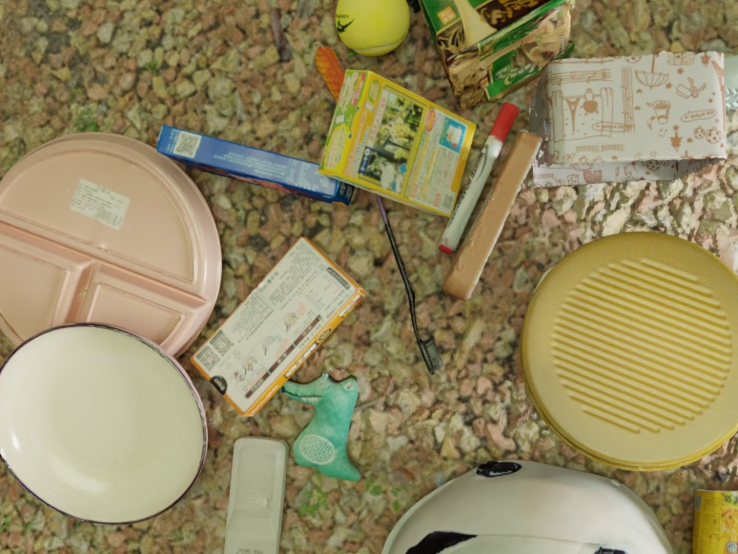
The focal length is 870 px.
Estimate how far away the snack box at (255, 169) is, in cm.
76.0
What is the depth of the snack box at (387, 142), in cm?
73.2
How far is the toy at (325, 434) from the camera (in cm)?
77.9
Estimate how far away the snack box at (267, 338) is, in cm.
77.8
